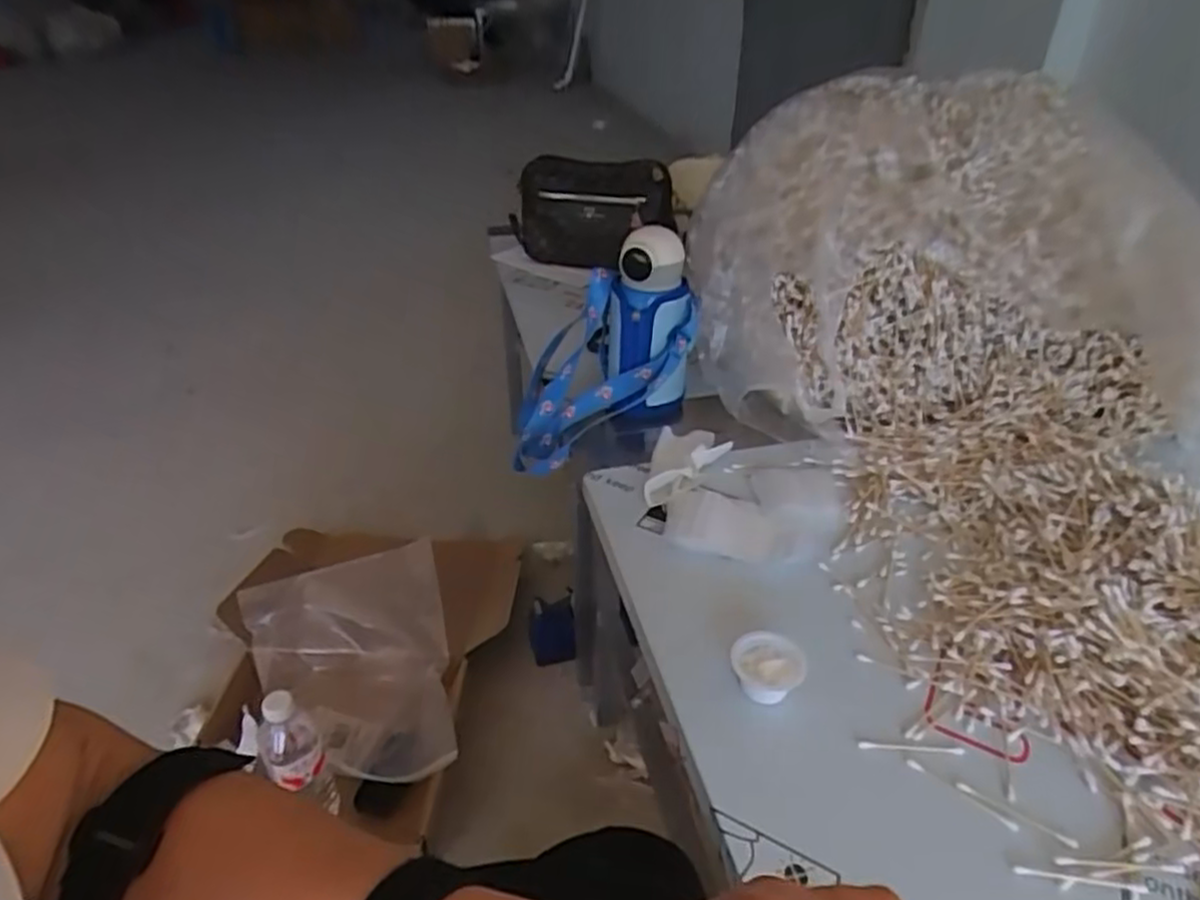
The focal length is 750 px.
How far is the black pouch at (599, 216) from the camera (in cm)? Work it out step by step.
Edge pixels: (510, 219), (674, 219)
Real span ≈ 27.7 cm
Span in pixels = 674 − 510 = 164 px
Distance from the camera = focal length × real span ÷ span in pixels = 750 × 27.7 ÷ 164 = 126.7 cm
